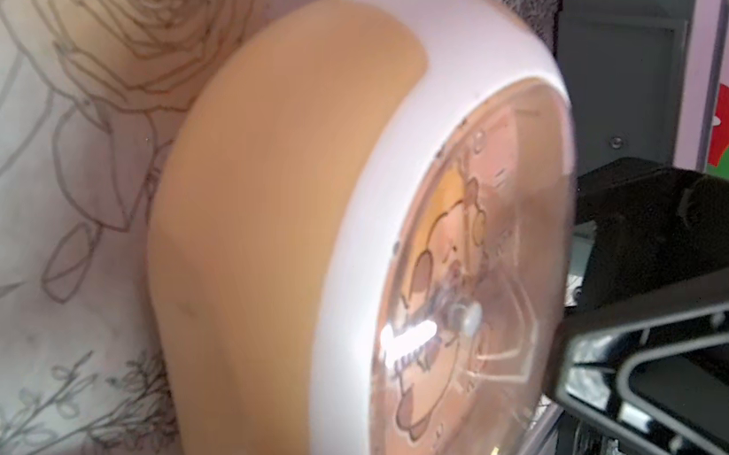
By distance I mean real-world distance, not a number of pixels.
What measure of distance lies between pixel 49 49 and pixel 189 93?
22 millimetres

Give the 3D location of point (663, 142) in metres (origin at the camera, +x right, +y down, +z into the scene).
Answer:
(0.103, -0.028, 0.209)

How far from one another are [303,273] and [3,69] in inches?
1.62

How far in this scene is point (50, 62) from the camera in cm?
7.0

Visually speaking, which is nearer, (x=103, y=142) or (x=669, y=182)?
(x=103, y=142)

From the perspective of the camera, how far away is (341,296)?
0.07 meters

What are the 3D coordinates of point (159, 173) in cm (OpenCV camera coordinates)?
(-3.1, -0.7, 8.7)

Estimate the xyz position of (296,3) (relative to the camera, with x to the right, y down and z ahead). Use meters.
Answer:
(-0.012, -0.037, 0.103)

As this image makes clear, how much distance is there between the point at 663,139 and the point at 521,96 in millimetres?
139

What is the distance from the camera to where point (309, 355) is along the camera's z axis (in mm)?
70

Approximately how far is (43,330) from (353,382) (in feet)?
0.14

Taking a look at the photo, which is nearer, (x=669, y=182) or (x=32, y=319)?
(x=32, y=319)

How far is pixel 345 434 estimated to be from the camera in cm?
7.4

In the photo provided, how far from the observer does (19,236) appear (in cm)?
7.2

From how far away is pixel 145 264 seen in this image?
88 mm

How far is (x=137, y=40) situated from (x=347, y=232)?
0.04 m

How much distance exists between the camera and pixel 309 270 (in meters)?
0.07

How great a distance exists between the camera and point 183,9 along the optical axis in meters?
0.08

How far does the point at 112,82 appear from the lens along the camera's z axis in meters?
0.08

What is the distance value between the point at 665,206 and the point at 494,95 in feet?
0.39
